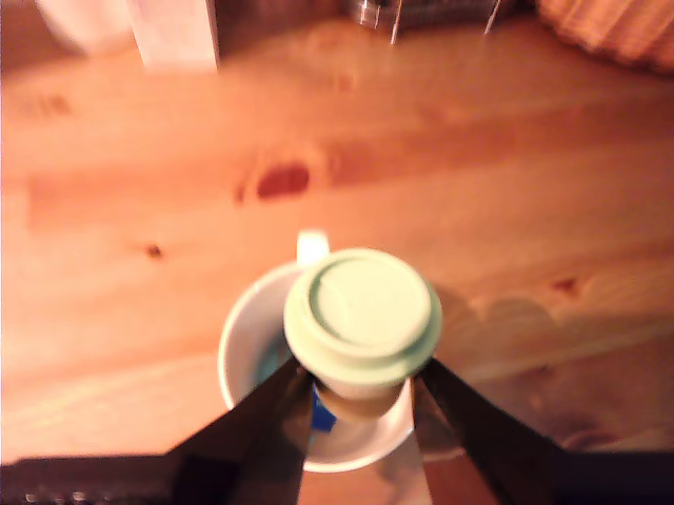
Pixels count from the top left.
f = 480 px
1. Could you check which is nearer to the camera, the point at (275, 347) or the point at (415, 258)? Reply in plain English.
It looks like the point at (275, 347) is nearer.
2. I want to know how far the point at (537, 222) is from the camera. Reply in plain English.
The depth is 31.6 cm.
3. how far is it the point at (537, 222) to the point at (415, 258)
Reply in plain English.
Close to 8.9 cm.
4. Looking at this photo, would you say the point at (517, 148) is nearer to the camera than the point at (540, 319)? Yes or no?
No.
